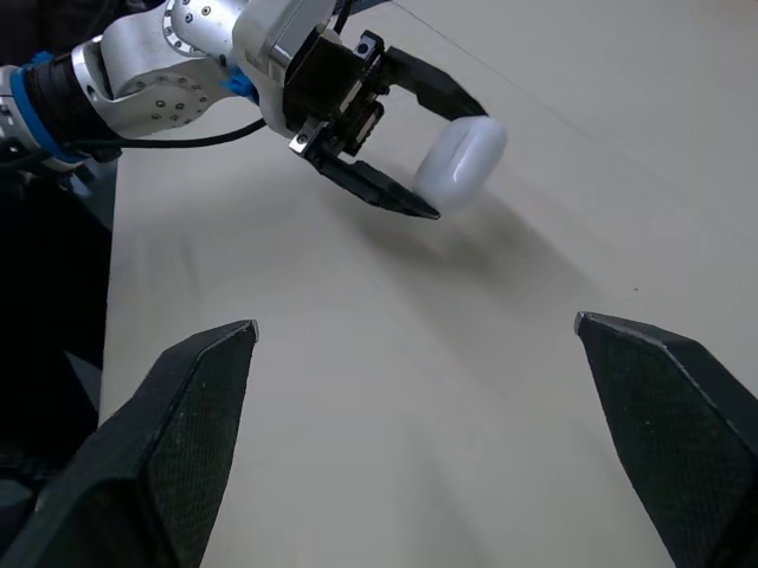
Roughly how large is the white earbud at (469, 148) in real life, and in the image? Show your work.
Physical size ~ 5.1 cm
Endpoints: (430, 204), (491, 118)
Size in the image = sqrt((491 - 430)**2 + (204 - 118)**2) = 105 px
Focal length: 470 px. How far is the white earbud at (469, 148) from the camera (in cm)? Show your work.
Distance = focal length * physical size / size in the image = 470 * 5.1 / 105 = 22.8 cm
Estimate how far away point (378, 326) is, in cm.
27.7
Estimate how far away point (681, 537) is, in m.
0.069
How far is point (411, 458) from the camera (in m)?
0.219
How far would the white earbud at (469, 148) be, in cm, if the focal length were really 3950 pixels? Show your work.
Distance = focal length * physical size / size in the image = 3950 * 5.1 / 105 = 191.9 cm
